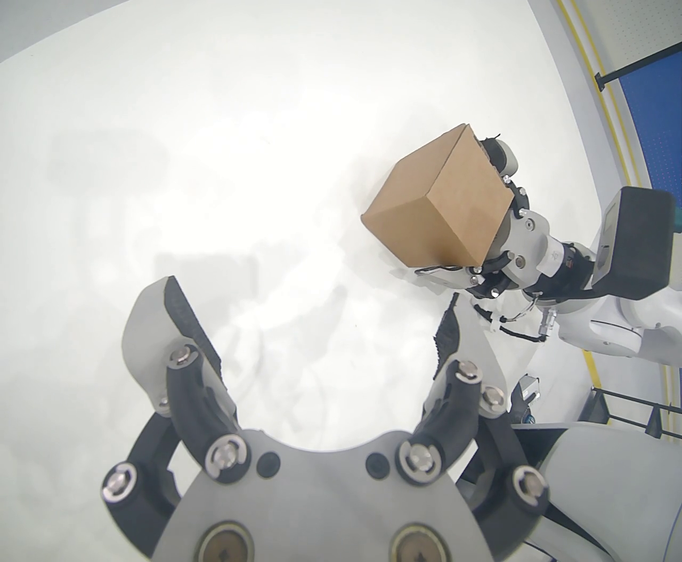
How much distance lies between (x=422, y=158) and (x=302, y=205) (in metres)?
0.113

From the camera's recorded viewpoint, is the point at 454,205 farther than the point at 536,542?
No

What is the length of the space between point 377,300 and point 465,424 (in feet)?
0.634

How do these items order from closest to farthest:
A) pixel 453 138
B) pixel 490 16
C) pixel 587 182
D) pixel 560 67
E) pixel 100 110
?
pixel 100 110 < pixel 453 138 < pixel 490 16 < pixel 587 182 < pixel 560 67

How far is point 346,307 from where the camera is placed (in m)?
0.242

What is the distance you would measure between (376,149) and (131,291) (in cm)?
24.4

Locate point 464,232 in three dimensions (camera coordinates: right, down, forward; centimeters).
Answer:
(11.0, -4.2, 19.9)

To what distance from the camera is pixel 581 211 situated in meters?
0.460

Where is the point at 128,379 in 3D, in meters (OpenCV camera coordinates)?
(-0.136, 0.065, 0.168)

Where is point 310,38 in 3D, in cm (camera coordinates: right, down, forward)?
(-1.4, -22.1, 21.6)

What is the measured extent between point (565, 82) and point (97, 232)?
8.828ft

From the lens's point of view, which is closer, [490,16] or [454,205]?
[454,205]

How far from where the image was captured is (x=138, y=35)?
0.523 ft

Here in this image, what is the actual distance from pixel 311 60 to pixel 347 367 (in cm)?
28.2

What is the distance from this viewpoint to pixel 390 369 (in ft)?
0.880

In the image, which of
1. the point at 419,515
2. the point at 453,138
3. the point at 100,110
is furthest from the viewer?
the point at 453,138

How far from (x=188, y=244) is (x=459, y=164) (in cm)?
21.3

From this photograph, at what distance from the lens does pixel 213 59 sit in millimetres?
183

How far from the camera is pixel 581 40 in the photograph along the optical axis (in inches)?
66.38

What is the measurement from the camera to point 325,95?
225mm

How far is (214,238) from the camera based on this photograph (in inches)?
7.47

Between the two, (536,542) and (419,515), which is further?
(536,542)

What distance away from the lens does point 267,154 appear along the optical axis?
205 mm
